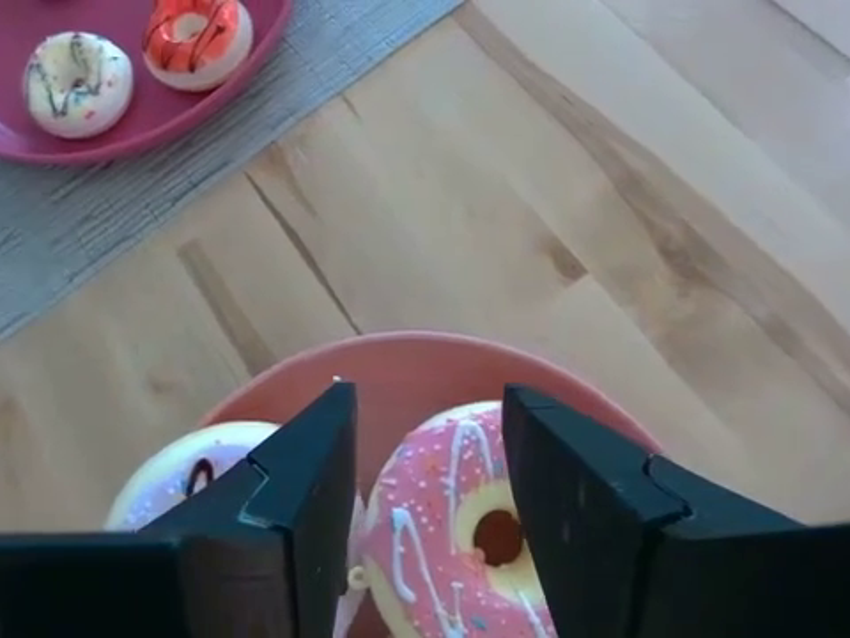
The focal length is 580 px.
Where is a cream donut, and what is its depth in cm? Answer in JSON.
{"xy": [80, 71], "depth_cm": 25.4}
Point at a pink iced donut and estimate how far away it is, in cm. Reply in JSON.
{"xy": [450, 578], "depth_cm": 16.1}
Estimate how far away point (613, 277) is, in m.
0.224
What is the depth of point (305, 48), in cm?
26.9
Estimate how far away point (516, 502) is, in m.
0.098
